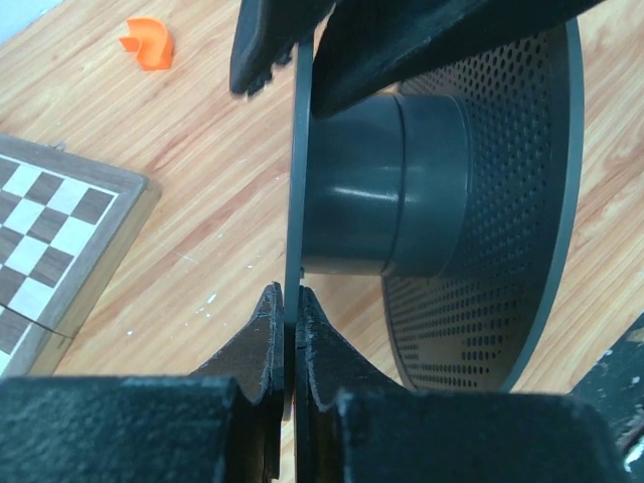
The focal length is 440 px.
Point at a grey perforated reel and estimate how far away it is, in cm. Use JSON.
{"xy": [439, 185], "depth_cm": 15.6}
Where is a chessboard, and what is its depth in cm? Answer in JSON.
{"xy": [0, 225], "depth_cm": 38.2}
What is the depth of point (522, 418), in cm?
3.3
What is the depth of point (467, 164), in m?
0.15
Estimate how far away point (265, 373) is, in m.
0.08
